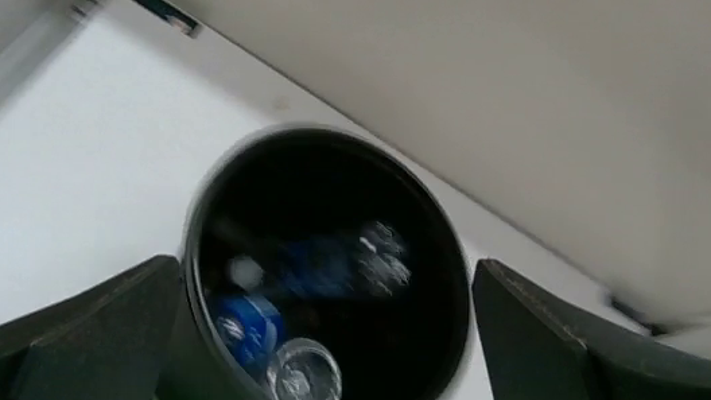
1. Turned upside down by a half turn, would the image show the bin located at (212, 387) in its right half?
yes
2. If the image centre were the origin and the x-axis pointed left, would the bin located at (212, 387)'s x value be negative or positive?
positive
